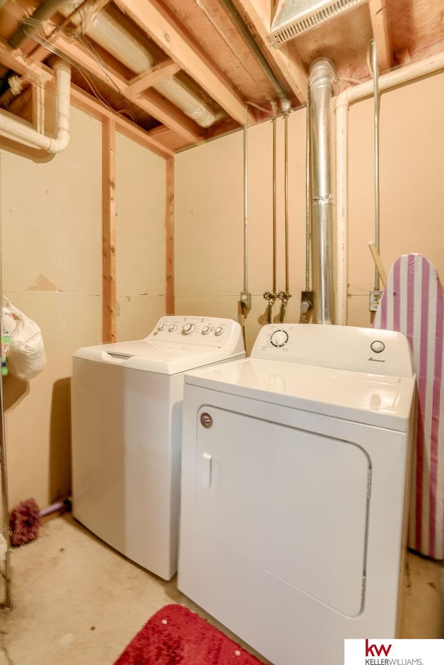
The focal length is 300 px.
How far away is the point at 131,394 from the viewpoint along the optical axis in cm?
124

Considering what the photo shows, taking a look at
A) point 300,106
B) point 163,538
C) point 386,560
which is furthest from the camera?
point 300,106

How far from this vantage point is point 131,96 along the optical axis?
164 cm

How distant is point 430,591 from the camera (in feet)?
3.88

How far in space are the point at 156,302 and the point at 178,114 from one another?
1.26 metres

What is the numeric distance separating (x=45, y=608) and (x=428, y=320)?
6.24 ft

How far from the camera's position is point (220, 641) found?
100 cm

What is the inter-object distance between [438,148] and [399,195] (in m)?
0.24

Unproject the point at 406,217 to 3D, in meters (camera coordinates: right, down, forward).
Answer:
(0.93, -0.58, 1.49)

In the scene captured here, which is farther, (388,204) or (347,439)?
(388,204)

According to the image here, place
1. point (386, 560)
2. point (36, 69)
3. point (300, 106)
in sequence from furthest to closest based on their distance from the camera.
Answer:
point (300, 106), point (36, 69), point (386, 560)

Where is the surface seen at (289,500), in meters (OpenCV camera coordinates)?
(0.19, 0.48, 0.85)

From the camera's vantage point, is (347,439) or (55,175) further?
(55,175)

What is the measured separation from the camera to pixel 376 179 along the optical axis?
4.98ft

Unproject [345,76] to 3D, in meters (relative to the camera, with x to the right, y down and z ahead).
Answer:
(0.67, -1.39, 1.62)

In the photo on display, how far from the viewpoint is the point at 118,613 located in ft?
3.58

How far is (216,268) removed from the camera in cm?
209

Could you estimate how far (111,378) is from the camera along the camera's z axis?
1304mm

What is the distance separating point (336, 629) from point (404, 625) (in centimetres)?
49

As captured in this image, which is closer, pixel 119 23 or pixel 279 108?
pixel 119 23

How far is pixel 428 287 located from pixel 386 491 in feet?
3.14

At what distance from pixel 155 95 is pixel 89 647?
104 inches

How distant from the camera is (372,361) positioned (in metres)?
1.18
